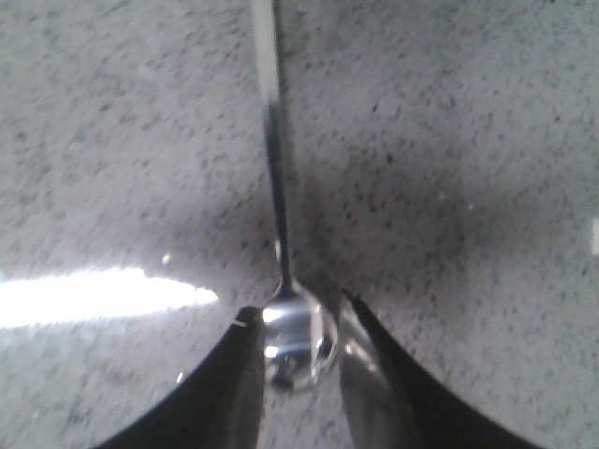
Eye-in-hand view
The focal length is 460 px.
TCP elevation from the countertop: 2.7 in.
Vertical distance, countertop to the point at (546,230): 0.0 in.
